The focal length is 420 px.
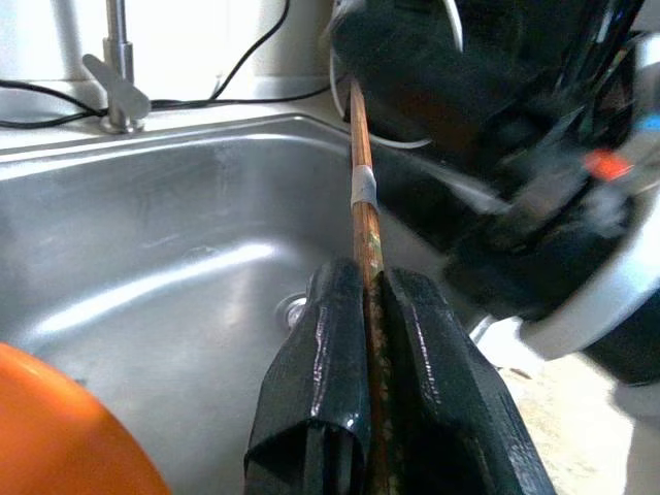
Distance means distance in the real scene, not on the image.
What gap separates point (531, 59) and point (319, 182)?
298 mm

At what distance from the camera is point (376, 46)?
11.6cm

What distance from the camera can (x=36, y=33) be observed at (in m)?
0.415

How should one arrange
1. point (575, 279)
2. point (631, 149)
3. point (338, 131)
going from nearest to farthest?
point (575, 279), point (631, 149), point (338, 131)

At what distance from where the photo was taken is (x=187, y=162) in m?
0.492

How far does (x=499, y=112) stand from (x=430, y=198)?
52 mm

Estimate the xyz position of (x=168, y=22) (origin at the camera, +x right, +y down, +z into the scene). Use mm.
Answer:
(-202, -278, 508)

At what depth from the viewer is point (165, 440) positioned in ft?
1.230

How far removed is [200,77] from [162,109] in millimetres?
82

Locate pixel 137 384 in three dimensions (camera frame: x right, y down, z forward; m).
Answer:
(-0.195, 0.133, 0.415)

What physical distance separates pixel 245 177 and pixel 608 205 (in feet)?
1.641

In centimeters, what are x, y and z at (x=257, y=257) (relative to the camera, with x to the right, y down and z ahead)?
(-11.3, 1.1, 61.9)

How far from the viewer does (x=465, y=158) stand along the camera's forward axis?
0.350 ft

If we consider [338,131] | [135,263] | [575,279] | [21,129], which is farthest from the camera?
[338,131]

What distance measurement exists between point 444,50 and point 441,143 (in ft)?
0.079

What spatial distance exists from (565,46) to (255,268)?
468mm

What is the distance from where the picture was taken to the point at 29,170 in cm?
36.6

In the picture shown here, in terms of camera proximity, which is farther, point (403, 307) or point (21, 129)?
point (21, 129)

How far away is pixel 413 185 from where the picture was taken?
0.499ft

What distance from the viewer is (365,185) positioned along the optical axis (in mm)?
138

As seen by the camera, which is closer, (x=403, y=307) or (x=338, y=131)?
(x=403, y=307)

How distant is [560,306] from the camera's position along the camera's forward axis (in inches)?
4.38

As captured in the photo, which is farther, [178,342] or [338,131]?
[338,131]
